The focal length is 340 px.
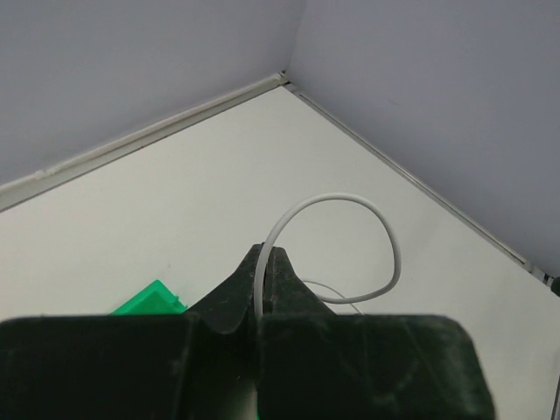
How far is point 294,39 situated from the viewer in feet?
2.428

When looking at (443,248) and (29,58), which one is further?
(443,248)

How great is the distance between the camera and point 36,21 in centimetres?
35.3

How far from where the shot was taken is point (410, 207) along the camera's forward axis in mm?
624

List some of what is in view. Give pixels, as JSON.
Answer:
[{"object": "white cable", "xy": [352, 198]}]

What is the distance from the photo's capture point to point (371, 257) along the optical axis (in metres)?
0.533

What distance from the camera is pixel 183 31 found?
0.503m

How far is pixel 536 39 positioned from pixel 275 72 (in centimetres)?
48.0

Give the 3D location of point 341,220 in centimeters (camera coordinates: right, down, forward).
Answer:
(9.7, 0.9, 56.2)

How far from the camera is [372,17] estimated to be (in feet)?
2.039

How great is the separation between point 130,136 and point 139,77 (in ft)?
0.317

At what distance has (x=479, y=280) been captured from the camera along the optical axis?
0.566m

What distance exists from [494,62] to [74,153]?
2.186 feet

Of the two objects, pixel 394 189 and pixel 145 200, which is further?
pixel 394 189

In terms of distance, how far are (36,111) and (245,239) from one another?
0.307 m

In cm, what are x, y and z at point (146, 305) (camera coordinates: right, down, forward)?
(-13.4, 9.0, 33.6)

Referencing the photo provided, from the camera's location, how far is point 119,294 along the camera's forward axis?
404 mm

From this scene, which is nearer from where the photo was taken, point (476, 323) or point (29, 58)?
point (29, 58)
